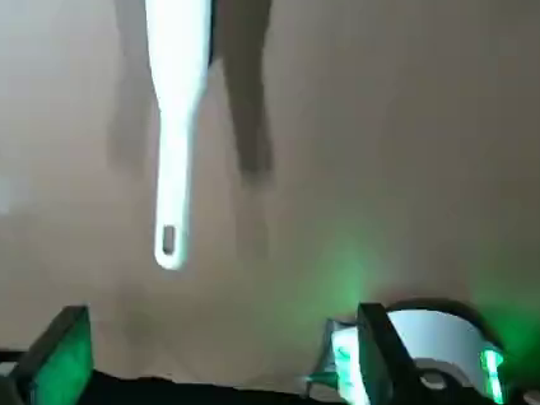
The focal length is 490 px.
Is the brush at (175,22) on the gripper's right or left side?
Left
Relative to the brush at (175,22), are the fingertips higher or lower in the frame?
Lower
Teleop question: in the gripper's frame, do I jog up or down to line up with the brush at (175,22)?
Up
